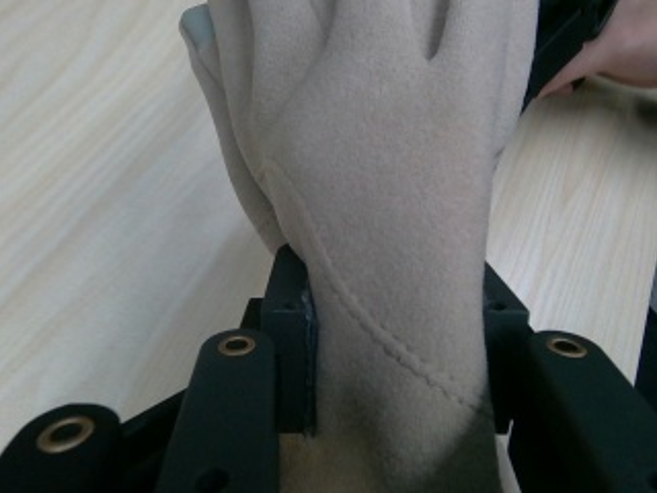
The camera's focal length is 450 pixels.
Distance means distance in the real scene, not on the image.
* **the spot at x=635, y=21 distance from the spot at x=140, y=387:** 301 mm
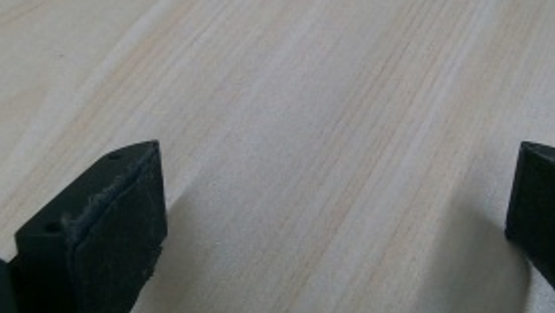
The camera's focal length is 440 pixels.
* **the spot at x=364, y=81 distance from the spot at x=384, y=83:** 6 mm
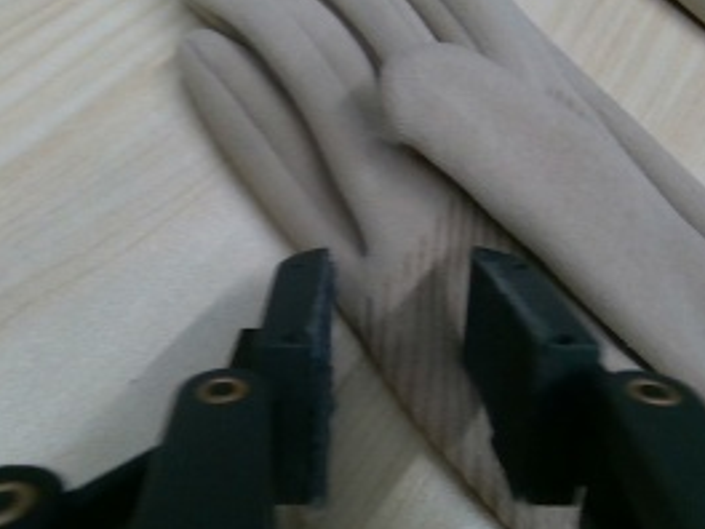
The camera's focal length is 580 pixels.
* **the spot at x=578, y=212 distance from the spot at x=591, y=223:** 3 mm
